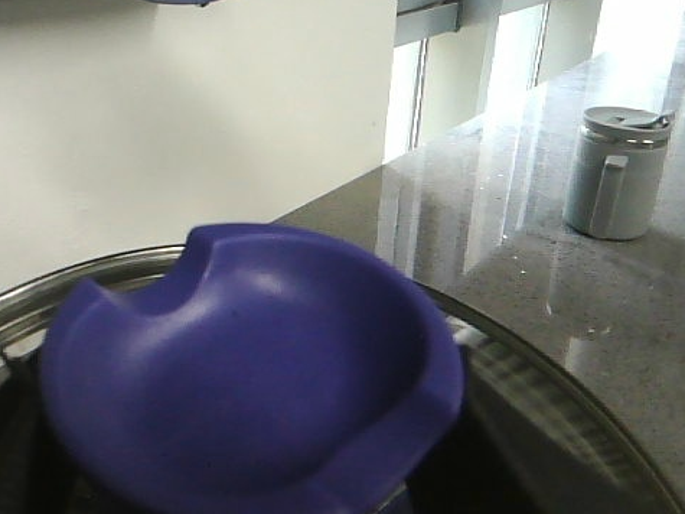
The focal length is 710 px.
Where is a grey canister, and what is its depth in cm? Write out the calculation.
Position in the image: (622, 142)
Opposite edges: (602, 237), (629, 109)
Span in pixels = sqrt((629 - 602)**2 + (237 - 109)**2) = 131 px
Real span ~ 14.0 cm
Depth = focal length * real span / span in pixels = 710 * 14.0 / 131 = 75.9 cm
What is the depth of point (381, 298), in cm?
10.2
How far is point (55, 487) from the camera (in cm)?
8.8
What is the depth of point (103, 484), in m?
0.076
